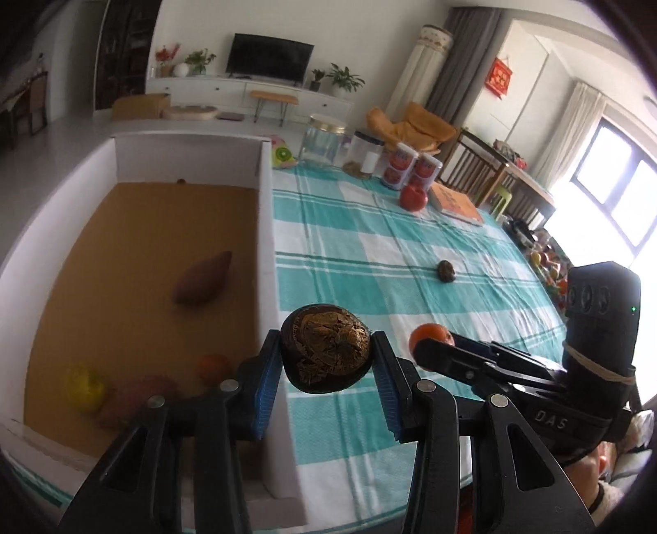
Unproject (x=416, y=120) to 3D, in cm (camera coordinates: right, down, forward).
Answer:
(91.6, -152.9, 210.9)

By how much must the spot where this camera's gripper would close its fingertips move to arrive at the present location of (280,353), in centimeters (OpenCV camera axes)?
(-2.1, 0.3, -1.6)

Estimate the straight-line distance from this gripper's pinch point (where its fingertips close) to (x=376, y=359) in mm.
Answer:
32

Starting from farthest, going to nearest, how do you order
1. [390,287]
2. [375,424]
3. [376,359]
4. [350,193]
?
[350,193], [390,287], [375,424], [376,359]

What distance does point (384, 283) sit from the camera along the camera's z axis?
38.6 centimetres

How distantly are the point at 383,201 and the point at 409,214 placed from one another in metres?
0.07

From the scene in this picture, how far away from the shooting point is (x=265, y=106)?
2224 mm

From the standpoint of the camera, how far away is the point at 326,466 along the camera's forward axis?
0.19 m

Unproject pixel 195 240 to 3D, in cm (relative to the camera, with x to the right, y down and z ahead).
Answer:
(-18.0, -4.4, 31.9)

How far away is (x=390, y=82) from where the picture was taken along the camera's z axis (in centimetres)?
232.9

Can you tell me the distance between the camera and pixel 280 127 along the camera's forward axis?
2.21 metres

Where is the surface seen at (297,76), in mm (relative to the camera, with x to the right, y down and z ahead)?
(-303, -2148, 2168)

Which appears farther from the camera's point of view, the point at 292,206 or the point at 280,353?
the point at 292,206

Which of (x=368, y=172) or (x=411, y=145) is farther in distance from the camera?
(x=411, y=145)

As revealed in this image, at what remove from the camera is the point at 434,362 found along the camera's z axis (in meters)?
0.14

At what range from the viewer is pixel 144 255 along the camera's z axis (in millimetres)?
274

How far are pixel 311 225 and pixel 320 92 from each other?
2.74m

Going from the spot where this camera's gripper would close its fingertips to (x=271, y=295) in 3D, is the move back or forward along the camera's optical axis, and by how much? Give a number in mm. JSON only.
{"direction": "forward", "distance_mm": 56}

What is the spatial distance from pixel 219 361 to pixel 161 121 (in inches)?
103.83

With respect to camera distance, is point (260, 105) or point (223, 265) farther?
point (260, 105)

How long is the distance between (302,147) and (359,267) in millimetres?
341

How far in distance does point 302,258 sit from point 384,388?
0.934 ft

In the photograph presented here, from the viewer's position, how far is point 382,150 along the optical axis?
0.58m

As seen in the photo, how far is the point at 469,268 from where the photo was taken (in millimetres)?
508

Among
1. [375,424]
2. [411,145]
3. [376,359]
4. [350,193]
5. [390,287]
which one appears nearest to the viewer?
[376,359]

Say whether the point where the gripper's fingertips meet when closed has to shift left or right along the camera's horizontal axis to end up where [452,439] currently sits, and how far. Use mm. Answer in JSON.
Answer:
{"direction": "right", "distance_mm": 36}

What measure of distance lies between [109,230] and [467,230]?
83.1 centimetres
